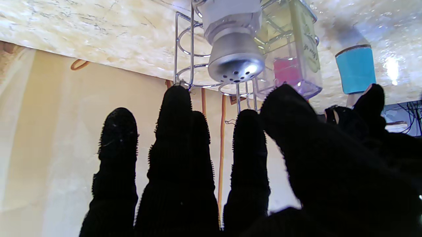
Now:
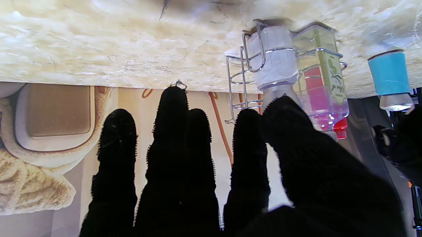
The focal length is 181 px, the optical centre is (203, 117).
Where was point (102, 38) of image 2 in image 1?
out of view
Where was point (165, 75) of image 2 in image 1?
[98, 36]
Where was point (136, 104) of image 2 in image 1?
[62, 76]
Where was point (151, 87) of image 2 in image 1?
[85, 57]
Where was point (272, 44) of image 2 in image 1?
out of view
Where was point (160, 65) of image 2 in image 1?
[84, 11]
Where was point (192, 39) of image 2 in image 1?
out of view
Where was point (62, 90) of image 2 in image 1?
out of view
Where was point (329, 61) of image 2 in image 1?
[302, 15]
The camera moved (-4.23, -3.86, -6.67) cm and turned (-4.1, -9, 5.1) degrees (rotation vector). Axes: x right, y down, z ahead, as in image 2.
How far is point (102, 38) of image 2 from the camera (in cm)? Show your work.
Same point in image 1: out of view, so can't triangulate
Depth by eye ≈ 18.9 cm
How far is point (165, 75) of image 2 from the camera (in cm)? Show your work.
Same point in image 1: (98, 36)
Lens distortion: small
Without the rotation = (98, 36) rotated by (4.1, 9, -5.1) degrees = (124, 35)
Shift in x = 124 − 165 = -41 px
Pixels from centre = 124 − 203 = -79 px
Depth = (focal length × move right − pixels from centre × move ahead) / shift = (181 × (-4.23) − (-79) × (-6.67)) / (-41) = (-765.63 − 526.93) / (-41) = -1292.56 / (-41) = 31.5 cm
